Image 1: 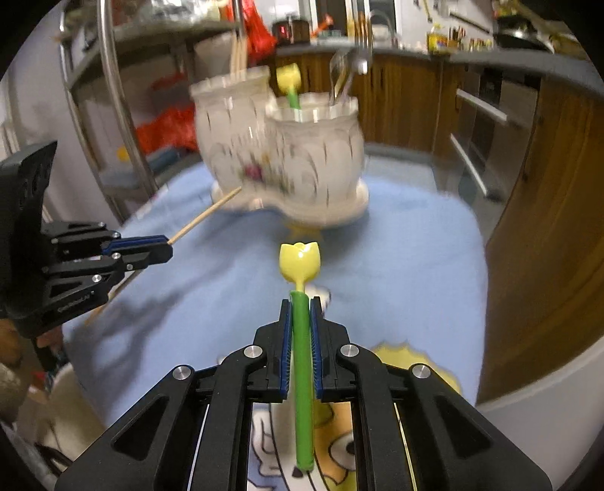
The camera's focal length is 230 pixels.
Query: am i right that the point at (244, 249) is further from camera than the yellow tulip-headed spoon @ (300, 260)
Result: yes
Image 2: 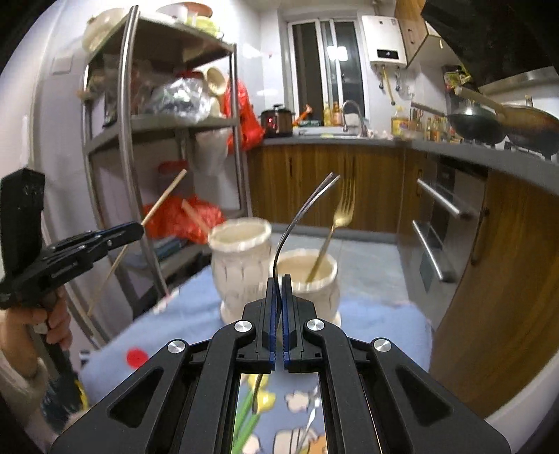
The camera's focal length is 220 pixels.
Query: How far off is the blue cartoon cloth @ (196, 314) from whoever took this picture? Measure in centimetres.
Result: 32.1 centimetres
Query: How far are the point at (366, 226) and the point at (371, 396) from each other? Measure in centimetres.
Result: 161.3 centimetres
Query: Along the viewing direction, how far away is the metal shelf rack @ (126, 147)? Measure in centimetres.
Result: 39.8 centimetres
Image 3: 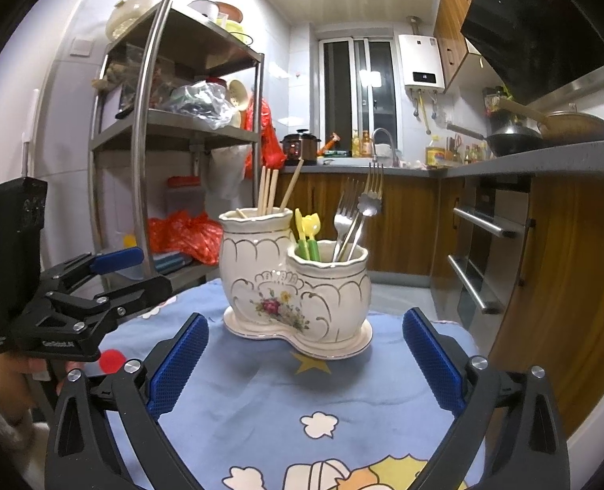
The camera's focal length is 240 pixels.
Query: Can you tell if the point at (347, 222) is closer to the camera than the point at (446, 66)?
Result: yes
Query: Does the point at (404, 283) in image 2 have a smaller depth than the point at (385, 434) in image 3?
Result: no
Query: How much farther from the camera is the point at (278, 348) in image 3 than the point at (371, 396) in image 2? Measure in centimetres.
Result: 20.9 centimetres
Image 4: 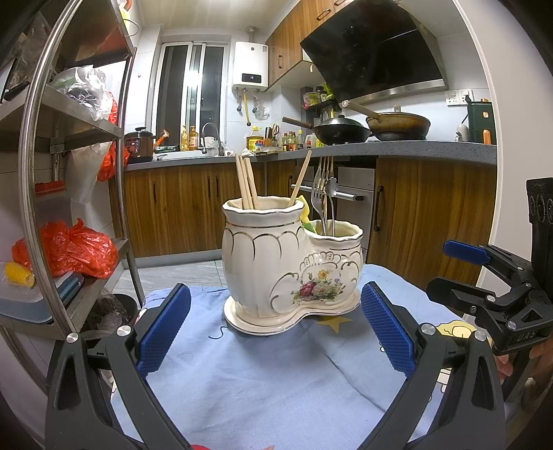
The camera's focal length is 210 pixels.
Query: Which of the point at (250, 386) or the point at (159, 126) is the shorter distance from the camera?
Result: the point at (250, 386)
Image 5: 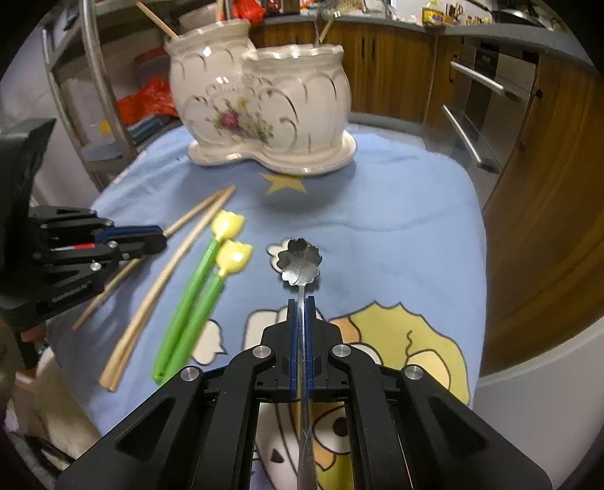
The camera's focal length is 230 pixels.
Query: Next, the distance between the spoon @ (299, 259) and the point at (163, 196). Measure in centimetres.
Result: 16.9 centimetres
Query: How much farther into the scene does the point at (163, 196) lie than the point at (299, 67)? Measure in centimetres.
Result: 8.6 centimetres
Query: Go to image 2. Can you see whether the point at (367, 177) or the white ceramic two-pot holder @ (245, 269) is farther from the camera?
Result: the point at (367, 177)
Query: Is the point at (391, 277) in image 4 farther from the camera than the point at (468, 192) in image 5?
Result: yes
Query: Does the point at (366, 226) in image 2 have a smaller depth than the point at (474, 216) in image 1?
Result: no
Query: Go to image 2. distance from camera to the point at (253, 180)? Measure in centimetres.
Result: 171.7 centimetres
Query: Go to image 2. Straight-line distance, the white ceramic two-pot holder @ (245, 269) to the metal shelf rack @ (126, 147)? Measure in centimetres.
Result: 44.6 centimetres
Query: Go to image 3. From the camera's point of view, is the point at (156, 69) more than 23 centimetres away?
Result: yes
